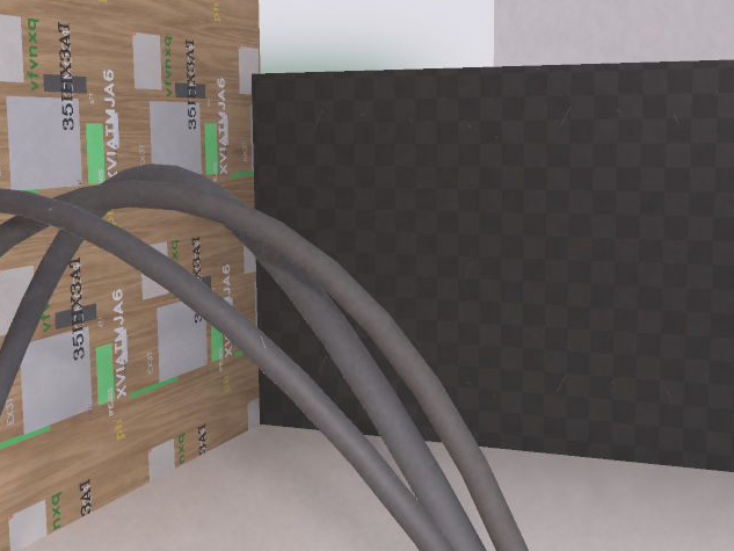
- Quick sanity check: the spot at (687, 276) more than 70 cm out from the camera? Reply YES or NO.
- YES
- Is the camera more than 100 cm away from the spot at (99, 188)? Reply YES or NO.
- NO
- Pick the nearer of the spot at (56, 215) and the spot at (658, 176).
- The spot at (56, 215), it seems.
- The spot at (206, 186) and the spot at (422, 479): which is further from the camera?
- The spot at (206, 186), I'd say.
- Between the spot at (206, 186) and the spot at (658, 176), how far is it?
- Looks like 63.0 cm.
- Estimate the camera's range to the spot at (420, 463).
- Its depth is about 39.8 cm.
